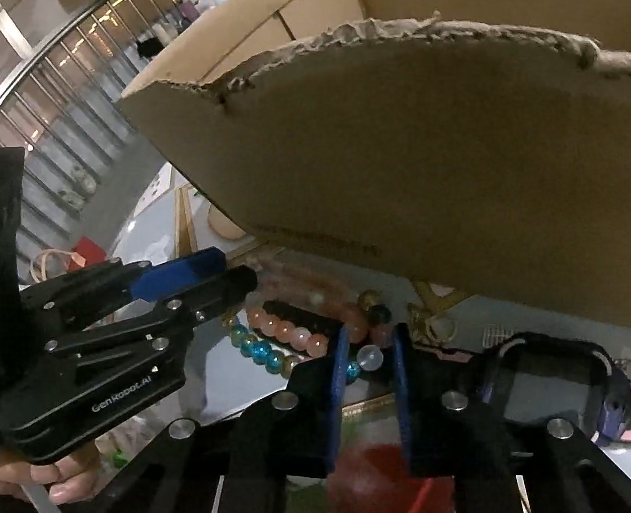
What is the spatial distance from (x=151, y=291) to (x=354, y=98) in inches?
5.84

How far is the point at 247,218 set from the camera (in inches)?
6.83

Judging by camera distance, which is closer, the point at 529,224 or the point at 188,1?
the point at 529,224

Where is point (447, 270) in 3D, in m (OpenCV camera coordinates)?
(0.049, 0.005, 0.122)

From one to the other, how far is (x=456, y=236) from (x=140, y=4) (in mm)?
2879

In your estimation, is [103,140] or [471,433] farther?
[103,140]

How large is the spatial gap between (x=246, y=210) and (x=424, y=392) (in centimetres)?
11.7

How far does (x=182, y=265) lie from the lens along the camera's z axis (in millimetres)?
174

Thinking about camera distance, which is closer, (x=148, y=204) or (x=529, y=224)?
(x=529, y=224)

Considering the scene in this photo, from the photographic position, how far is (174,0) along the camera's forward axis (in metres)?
1.960

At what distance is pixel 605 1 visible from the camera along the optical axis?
0.130 meters

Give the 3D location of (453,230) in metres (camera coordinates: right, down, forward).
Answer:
(0.039, -0.008, 0.092)

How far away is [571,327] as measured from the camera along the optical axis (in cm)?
10.7

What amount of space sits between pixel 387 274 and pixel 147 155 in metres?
1.962

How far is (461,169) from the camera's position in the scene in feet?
0.214

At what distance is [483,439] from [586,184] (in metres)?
0.059

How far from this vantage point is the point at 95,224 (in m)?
1.686

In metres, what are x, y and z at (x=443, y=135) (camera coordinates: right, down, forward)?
(0.024, -0.023, 0.059)

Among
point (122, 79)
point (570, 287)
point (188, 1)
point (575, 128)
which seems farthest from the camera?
point (122, 79)

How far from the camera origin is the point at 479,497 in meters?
0.046

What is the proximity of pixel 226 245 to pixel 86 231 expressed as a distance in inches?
78.49

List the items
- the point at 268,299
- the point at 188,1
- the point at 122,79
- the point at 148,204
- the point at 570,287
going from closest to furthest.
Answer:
the point at 570,287
the point at 268,299
the point at 148,204
the point at 188,1
the point at 122,79

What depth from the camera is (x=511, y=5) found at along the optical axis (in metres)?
0.182
